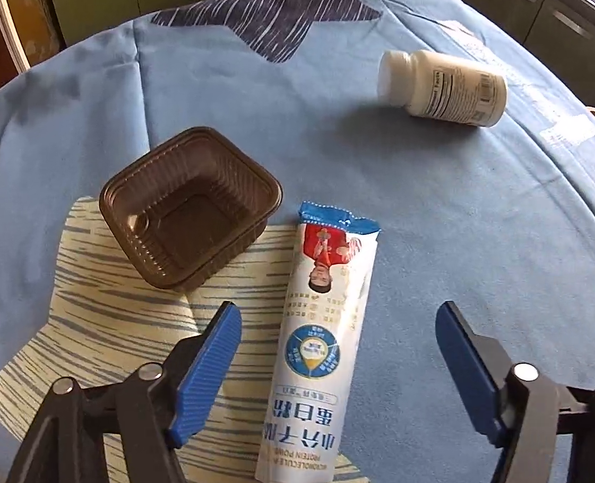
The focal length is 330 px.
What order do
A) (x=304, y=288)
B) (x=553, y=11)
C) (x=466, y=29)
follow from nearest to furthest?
(x=304, y=288)
(x=466, y=29)
(x=553, y=11)

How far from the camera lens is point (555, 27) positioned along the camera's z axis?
0.48 m

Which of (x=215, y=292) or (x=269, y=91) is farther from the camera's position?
(x=269, y=91)

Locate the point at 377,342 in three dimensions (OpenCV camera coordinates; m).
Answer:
(0.034, 0.045, 0.135)

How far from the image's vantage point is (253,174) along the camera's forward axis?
0.14 metres

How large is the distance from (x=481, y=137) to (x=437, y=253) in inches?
4.28

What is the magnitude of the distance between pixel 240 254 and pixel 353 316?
0.06 meters

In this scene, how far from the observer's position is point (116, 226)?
12.7cm

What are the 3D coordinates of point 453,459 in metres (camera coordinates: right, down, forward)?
(0.064, 0.098, 0.107)

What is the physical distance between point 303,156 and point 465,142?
0.368 ft

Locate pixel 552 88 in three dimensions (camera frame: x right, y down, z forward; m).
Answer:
(0.276, -0.168, 0.248)

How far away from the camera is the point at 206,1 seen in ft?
0.83

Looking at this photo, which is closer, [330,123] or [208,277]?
[208,277]

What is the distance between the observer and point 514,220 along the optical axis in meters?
0.17

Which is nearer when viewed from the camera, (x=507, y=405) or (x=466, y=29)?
(x=507, y=405)

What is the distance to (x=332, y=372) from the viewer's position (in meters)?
0.11

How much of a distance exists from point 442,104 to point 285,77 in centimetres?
11.6

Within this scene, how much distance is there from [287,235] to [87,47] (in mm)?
276

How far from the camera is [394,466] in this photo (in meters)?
0.11

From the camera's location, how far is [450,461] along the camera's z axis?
10.7cm

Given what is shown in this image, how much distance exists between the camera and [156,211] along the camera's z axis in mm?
162

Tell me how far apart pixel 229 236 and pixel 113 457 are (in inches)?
4.64

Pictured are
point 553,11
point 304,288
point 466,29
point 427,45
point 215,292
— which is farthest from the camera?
point 553,11
